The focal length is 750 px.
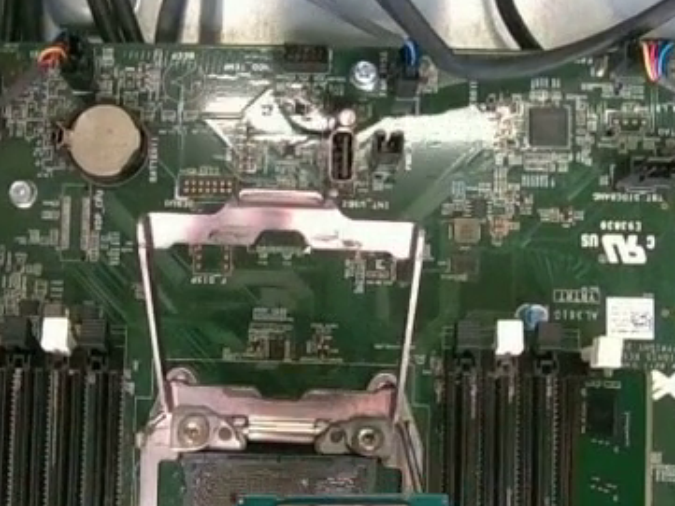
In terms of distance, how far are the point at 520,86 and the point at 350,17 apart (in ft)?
0.182

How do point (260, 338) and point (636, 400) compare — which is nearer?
point (636, 400)

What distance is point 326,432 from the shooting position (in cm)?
19.2

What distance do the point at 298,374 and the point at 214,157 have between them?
65 mm

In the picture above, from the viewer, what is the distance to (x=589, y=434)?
0.187m

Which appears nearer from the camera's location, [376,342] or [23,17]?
[376,342]

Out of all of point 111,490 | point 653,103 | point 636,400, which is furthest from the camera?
point 653,103

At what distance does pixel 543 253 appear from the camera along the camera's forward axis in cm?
20.7

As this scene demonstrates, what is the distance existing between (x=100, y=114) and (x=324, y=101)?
62mm

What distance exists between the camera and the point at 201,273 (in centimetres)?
20.3

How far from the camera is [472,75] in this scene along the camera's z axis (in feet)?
0.661

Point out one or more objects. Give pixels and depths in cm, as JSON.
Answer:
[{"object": "cpu cover", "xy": [281, 297], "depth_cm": 20.3}]

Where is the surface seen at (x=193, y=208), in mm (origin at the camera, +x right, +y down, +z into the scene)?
(-40, -12, 204)

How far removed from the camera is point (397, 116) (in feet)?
0.695

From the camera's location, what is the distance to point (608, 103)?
21.4 centimetres

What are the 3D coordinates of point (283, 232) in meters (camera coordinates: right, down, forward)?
(-0.015, -0.005, 0.203)

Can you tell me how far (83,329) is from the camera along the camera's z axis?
0.609 ft

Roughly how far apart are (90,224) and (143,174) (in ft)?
0.066
